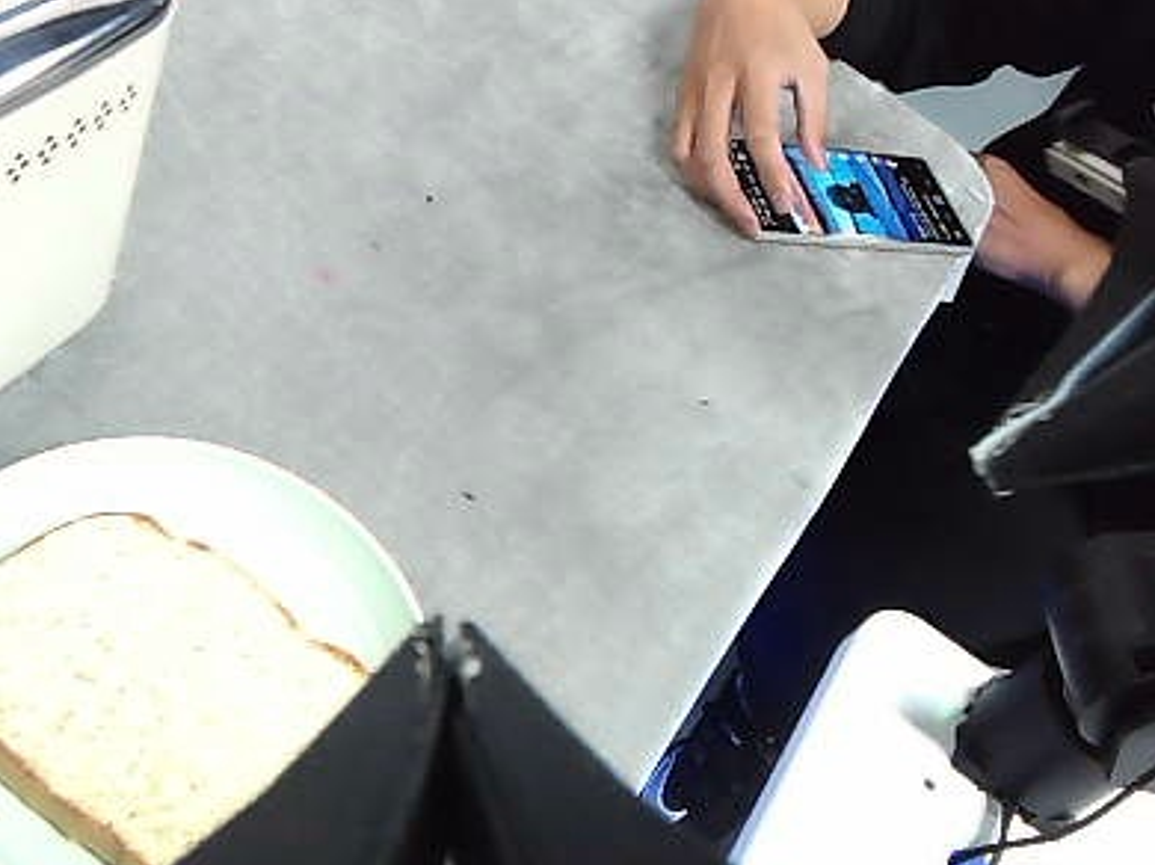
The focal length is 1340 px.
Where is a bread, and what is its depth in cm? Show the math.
Pixel: (131, 682)
Endpoints: (23, 798), (232, 563)
Apparent span = √((232 - 23)² + (798 - 563)²) = 314 px
Physical span ≈ 11.5 cm
Depth = focal length · physical span / apparent span = 1340 · 11.5 / 314 = 49.1 cm
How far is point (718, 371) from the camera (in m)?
0.70
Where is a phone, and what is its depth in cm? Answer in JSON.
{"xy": [875, 199], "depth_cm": 83.1}
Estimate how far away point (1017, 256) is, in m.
0.95
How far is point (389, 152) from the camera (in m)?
0.71
